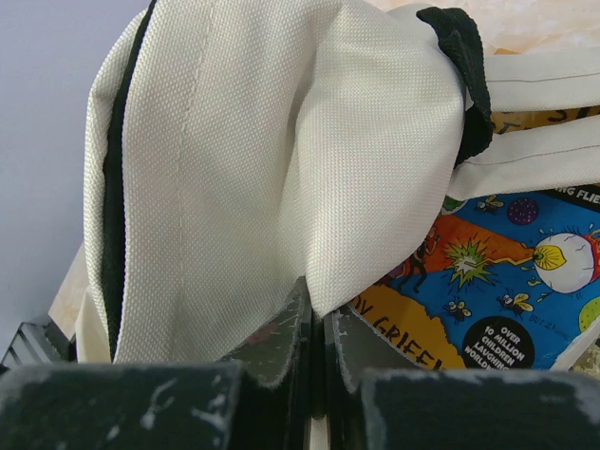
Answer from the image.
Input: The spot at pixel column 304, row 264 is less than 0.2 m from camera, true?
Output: yes
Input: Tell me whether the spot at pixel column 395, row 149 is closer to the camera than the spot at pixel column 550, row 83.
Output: yes
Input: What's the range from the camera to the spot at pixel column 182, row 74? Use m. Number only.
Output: 0.115
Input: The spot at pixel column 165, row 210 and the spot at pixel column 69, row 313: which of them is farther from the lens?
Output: spot at pixel column 69, row 313
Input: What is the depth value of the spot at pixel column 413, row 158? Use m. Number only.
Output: 0.121
